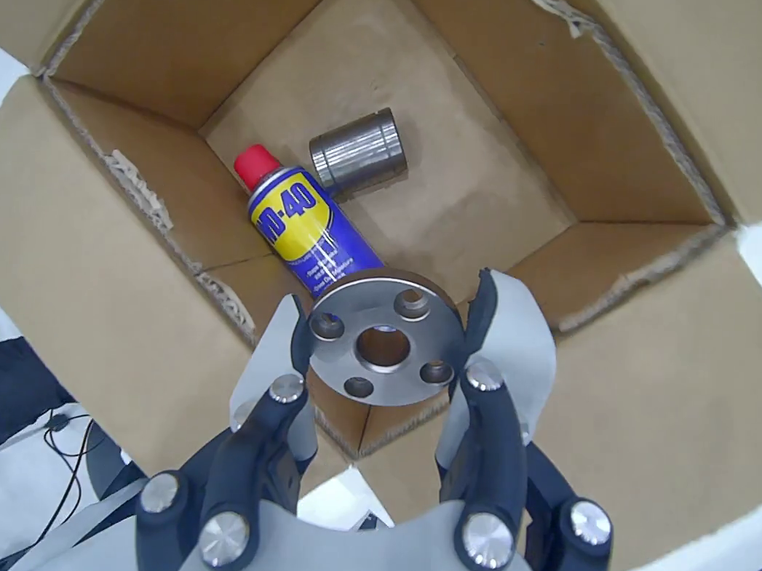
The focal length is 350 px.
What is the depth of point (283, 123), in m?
0.320
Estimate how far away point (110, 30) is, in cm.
19.3
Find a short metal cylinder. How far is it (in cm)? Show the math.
Location: (359, 155)
Edges: (315, 175), (400, 140)
Apparent size = √((400 − 315)² + (175 − 140)²) = 92 px
Actual size ≈ 7.3 cm
Distance = focal length × actual size / apparent size = 350 × 7.3 / 92 = 27.8 cm
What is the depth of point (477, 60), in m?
0.253
